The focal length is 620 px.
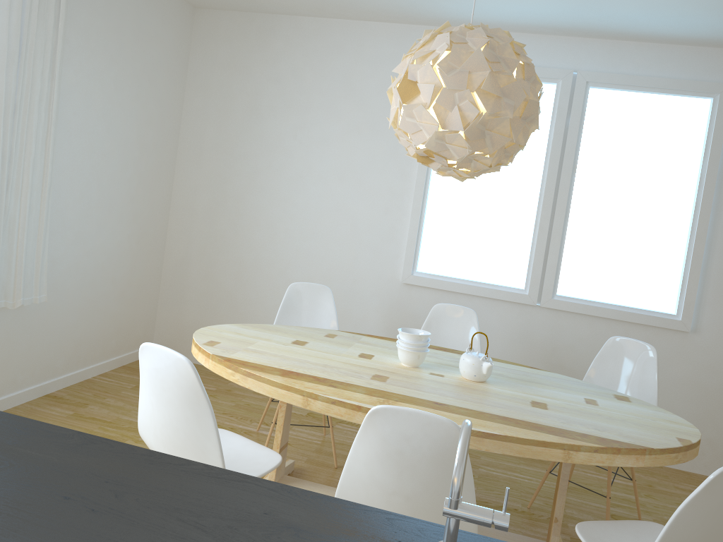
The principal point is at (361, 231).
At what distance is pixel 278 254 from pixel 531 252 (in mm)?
1816

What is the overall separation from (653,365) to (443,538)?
2.71 metres

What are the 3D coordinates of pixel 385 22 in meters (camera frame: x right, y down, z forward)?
(0.17, -1.48, 4.43)

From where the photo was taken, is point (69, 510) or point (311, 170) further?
point (311, 170)

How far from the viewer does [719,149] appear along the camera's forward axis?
3.91 meters

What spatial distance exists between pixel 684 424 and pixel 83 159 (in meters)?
3.48

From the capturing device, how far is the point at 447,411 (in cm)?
227

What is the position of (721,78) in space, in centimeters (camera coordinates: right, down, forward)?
(227, -96, 394)

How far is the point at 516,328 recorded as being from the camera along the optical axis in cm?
426

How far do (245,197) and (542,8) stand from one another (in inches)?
96.0

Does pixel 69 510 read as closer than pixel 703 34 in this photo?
Yes

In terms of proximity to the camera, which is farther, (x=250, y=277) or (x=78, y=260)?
(x=250, y=277)

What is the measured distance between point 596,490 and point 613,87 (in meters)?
2.48

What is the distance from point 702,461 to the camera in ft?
13.2

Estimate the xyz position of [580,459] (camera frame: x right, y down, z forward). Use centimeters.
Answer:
(74, 77, 212)

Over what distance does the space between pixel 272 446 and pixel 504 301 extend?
1820mm

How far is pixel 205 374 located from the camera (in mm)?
4602

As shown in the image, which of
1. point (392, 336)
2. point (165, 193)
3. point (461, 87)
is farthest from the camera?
point (165, 193)

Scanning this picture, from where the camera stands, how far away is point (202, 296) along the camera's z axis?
480 cm

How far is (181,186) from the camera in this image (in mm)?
4826

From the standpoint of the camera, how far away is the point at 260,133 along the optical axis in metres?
4.67

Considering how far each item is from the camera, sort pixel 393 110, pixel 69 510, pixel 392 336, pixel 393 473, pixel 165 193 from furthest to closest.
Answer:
pixel 165 193
pixel 392 336
pixel 393 110
pixel 393 473
pixel 69 510

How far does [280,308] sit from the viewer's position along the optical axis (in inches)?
144
